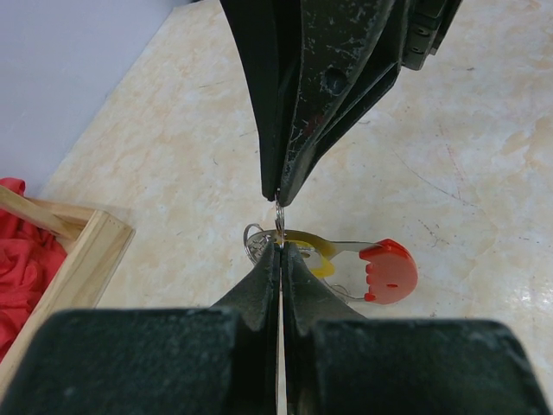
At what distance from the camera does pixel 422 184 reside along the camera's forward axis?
0.306 metres

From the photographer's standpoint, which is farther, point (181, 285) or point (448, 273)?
point (181, 285)

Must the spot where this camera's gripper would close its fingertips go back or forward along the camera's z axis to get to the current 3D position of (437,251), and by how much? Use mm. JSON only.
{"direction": "forward", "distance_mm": 121}

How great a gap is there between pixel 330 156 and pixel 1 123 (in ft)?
1.669

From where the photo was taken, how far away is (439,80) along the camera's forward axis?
0.359 metres

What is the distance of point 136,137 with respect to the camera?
1.750 ft

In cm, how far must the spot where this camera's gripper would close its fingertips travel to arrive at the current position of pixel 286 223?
19.1

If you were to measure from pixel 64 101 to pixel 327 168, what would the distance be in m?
0.506

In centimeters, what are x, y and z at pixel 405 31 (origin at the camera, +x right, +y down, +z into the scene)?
(4.0, -5.6, 10.7)

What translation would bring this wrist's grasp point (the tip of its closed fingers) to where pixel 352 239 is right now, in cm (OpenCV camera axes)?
(6.3, 0.9, 15.4)

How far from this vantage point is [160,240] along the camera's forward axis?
395 millimetres

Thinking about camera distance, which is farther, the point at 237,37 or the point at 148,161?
the point at 148,161

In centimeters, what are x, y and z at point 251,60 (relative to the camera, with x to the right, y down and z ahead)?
(-1.0, -4.7, 10.7)

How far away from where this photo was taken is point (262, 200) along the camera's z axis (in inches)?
14.48

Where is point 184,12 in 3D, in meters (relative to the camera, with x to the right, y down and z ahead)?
(-0.209, -0.423, 0.723)

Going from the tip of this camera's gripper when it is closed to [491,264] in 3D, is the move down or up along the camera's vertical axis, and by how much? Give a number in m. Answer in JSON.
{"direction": "down", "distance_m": 0.023}

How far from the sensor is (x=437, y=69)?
1.208ft

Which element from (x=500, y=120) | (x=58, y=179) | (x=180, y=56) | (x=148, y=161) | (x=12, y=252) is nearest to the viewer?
(x=500, y=120)

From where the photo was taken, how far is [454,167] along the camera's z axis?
0.991 feet

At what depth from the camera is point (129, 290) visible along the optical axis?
0.374 meters

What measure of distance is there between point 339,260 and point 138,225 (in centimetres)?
26.4

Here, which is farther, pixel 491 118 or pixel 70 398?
pixel 491 118

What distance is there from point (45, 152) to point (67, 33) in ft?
0.690

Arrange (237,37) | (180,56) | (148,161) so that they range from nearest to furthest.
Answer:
(237,37) → (148,161) → (180,56)

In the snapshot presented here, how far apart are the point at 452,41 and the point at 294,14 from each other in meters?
0.377

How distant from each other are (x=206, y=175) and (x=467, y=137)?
29.1 centimetres

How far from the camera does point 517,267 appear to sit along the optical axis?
0.798 feet
